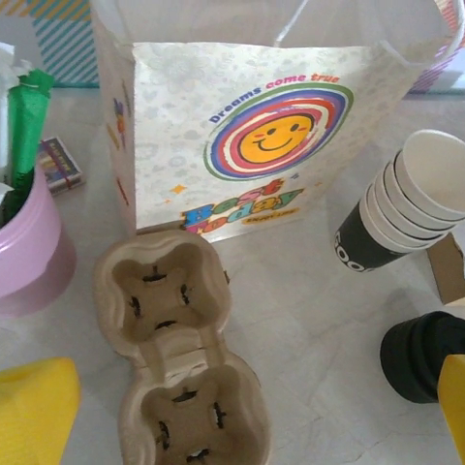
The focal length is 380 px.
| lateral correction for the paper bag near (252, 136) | 0.2 centimetres to the left |
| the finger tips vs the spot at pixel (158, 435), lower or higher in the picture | higher |
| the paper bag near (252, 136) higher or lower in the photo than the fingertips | higher |
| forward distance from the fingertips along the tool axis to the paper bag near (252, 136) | 20.4 centimetres |
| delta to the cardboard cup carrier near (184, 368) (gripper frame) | 5.6 centimetres to the left / 15.3 centimetres down / 15.3 centimetres forward |
